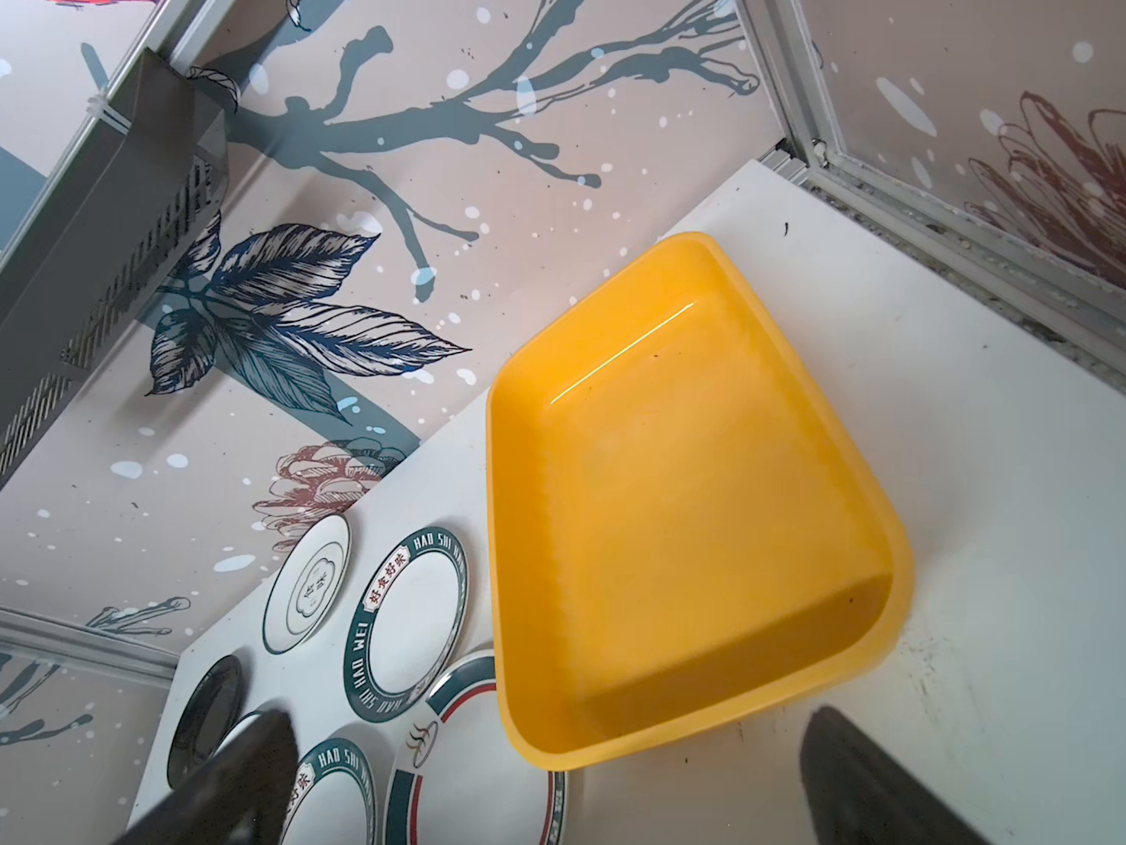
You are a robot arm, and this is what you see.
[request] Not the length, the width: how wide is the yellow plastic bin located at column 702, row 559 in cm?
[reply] 25.0
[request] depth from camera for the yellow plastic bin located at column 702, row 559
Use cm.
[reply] 36.1
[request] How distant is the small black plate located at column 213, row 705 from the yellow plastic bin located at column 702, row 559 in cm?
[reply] 69.1
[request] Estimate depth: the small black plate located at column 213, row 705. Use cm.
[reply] 68.4
